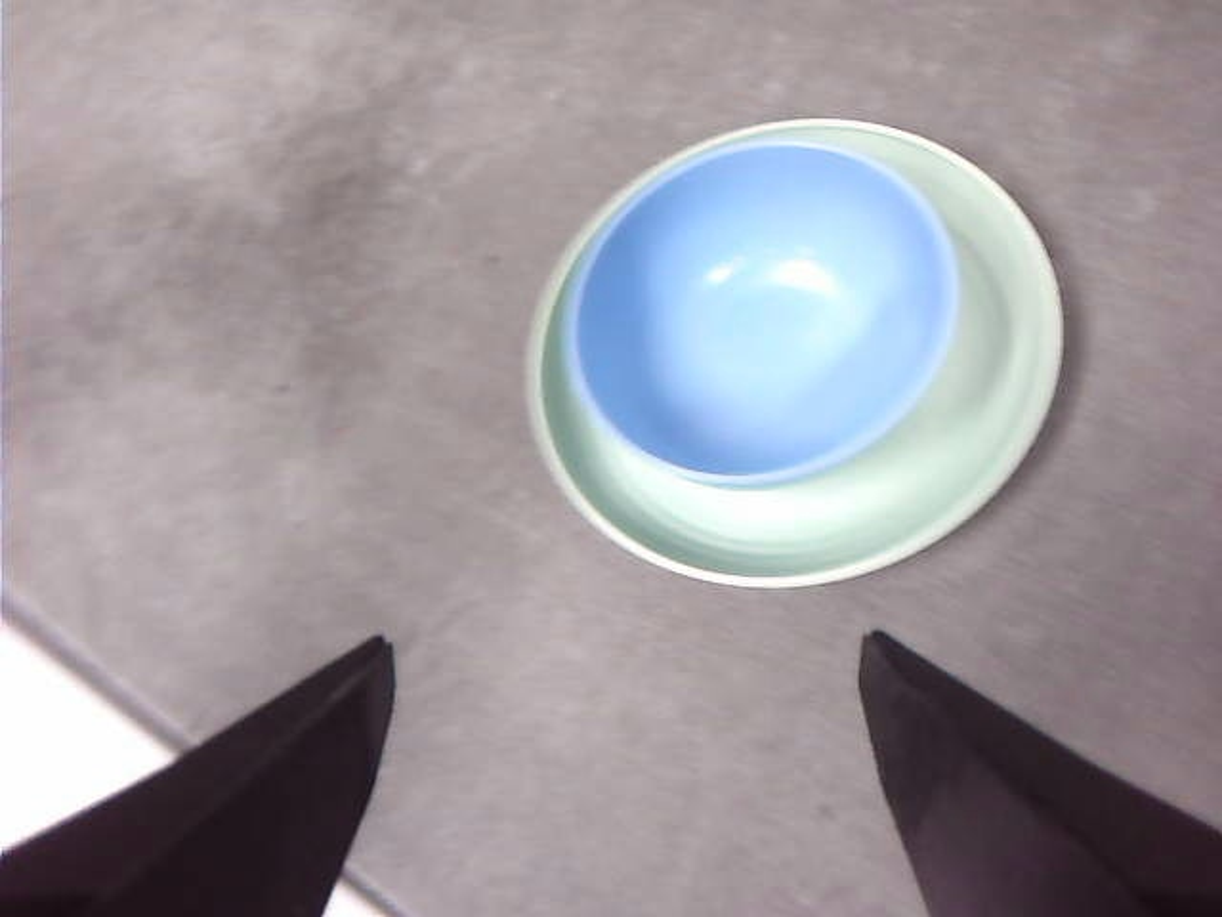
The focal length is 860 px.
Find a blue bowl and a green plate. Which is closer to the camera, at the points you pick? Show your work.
Blue bowl: pixel (760, 306), depth ≈ 37.4 cm
Green plate: pixel (850, 520), depth ≈ 32.3 cm
Comparison: 32.3 < 37.4
Closer to the camera: green plate
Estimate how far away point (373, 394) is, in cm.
41.0
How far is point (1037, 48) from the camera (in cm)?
38.0
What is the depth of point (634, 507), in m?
0.352
